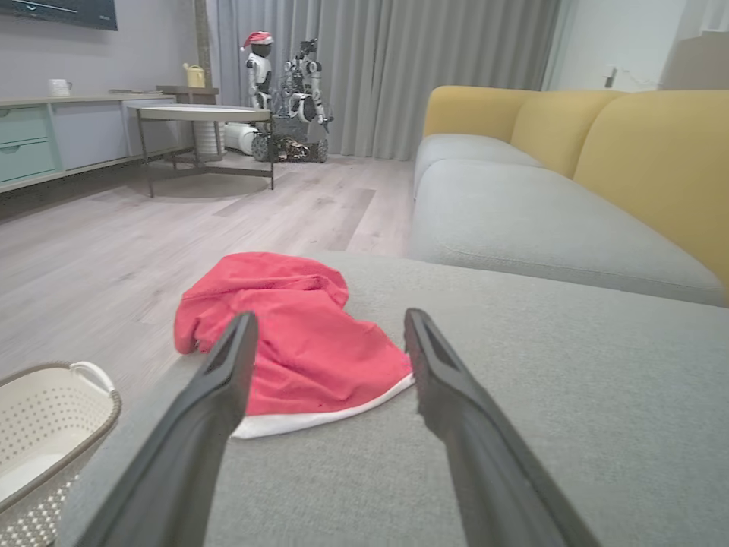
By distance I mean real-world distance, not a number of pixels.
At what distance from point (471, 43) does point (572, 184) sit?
2705 mm

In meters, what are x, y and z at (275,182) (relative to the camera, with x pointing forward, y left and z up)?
(2.572, 0.627, 0.636)

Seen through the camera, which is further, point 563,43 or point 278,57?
point 278,57

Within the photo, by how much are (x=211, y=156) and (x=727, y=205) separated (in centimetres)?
320.9

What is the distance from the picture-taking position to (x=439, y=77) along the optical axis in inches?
140.39

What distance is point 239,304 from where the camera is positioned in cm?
33.8

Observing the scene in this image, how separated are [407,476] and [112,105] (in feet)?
8.42

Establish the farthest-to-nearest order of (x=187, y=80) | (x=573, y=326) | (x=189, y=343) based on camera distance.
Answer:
1. (x=187, y=80)
2. (x=573, y=326)
3. (x=189, y=343)

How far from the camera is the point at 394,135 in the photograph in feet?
12.52

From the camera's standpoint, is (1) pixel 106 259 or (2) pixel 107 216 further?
(2) pixel 107 216

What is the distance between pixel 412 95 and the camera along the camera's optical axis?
3.65 meters

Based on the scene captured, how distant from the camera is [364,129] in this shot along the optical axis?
3823 millimetres

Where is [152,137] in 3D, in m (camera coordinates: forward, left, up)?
(2.337, 1.400, 0.906)

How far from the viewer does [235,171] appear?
2548 millimetres

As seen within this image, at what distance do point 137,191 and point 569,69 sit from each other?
119.28 inches

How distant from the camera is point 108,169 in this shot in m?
2.58

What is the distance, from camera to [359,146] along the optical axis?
3.89 metres

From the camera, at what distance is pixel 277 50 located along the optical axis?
3634 mm

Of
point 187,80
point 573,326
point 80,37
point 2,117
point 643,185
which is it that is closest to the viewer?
point 573,326

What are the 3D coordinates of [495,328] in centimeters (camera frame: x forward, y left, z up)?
(40.4, -13.8, -5.9)

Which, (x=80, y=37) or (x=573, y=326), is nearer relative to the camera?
(x=573, y=326)

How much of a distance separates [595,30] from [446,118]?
1009 millimetres

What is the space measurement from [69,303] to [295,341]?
1.09 metres
